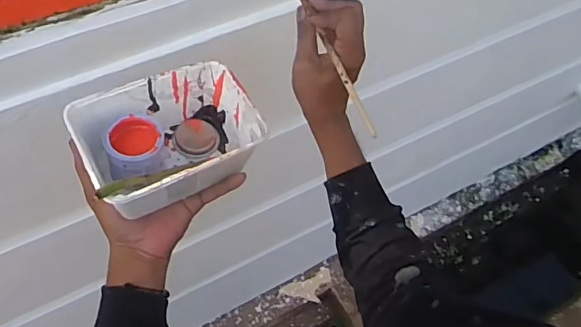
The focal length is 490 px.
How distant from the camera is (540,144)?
1907mm

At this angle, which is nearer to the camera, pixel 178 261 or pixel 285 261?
pixel 178 261

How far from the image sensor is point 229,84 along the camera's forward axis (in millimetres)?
521

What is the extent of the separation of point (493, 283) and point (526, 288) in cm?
14.9

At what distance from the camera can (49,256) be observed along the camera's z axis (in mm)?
1523

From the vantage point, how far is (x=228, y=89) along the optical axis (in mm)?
523

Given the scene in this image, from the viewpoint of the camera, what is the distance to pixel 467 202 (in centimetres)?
186.9

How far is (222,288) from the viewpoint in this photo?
5.508ft

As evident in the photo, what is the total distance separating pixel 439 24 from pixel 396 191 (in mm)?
812

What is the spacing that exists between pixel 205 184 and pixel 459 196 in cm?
153.9

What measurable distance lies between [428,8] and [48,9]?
30.43 inches

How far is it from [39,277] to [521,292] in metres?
1.817

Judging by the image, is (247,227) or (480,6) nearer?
(480,6)

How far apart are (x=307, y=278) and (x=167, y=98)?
130.7 centimetres

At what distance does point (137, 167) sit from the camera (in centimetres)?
47.4

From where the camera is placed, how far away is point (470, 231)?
6.294 feet

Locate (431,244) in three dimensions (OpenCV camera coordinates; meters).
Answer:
(0.542, 0.313, 1.873)

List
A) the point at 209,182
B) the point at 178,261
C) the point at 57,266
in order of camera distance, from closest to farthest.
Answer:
1. the point at 209,182
2. the point at 178,261
3. the point at 57,266

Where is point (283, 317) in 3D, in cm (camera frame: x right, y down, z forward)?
(-2.6, 55.3, 174.0)

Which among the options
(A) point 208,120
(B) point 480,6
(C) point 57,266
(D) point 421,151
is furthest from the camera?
(D) point 421,151

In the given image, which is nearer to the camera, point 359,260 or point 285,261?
point 359,260

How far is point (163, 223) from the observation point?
52.1 cm

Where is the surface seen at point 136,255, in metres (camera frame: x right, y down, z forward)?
(-0.160, 0.096, 0.507)
